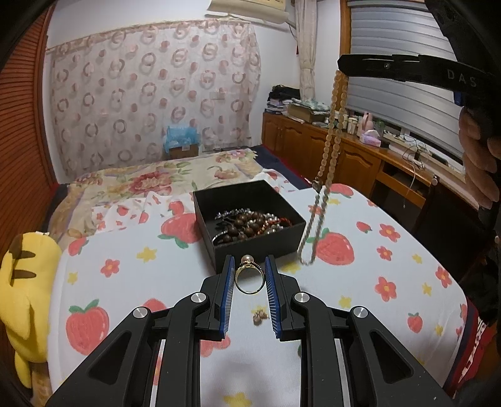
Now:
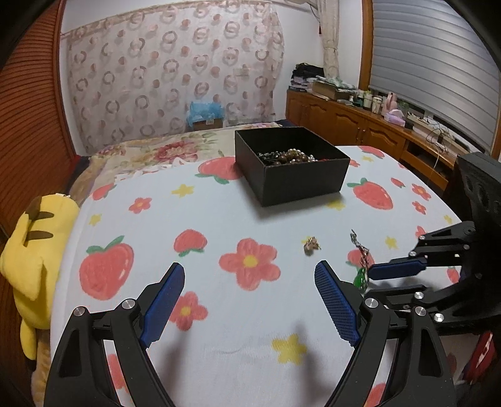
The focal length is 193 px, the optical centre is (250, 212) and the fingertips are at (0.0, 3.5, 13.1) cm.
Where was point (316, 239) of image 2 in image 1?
[265, 310]
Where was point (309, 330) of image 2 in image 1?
[255, 386]
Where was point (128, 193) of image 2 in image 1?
[99, 252]
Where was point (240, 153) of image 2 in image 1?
[198, 217]
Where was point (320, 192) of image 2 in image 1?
[275, 255]
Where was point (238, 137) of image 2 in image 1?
[195, 202]
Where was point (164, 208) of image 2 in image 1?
[131, 272]
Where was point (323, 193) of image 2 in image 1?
[278, 255]
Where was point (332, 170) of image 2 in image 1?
[286, 236]
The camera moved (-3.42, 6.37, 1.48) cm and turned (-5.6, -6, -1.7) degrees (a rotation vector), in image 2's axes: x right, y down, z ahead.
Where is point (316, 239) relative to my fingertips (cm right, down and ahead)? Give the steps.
In image 1: (265, 310)
Lens distortion: too large to triangulate
Depth ≈ 19.9 cm
Right of the camera ≈ 7.1 cm
Down from the camera ≈ 2.9 cm
From the fingertips = (right, down, depth) - fingertips = (7.1, 2.9, 19.9) - (0.0, 3.5, 13.1) = (7.1, -0.6, 6.8) cm
Is that point where the fingertips would close? no
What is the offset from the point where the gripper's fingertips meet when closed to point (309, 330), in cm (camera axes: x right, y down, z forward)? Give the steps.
In image 1: (255, 386)
Lens distortion: too large to triangulate
Depth ≈ 12.9 cm
Right of the camera ≈ 4.7 cm
Down from the camera ≈ 9.4 cm
From the fingertips = (right, down, depth) - fingertips = (4.7, 9.4, 12.9) - (0.0, 3.5, 13.1) = (4.7, 5.9, -0.2) cm
Is that point where the fingertips would close? no
